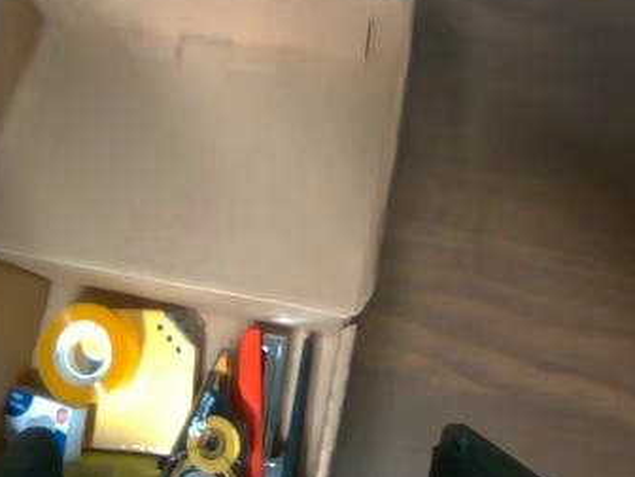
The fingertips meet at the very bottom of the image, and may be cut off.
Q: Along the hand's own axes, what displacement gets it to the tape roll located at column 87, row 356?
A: It's 88 millimetres left, 130 millimetres down and 221 millimetres forward in the gripper's frame.
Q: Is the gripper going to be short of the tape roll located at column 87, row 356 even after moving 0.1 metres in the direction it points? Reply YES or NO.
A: YES
